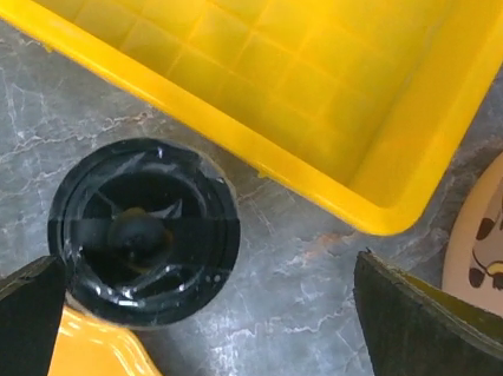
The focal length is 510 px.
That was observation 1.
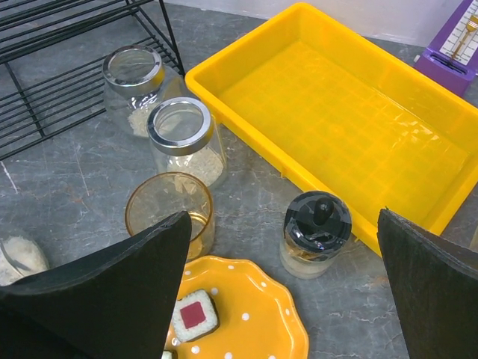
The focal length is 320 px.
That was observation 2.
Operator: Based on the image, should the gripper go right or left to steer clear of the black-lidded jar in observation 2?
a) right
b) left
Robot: b) left
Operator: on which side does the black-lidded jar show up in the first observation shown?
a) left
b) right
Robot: a) left
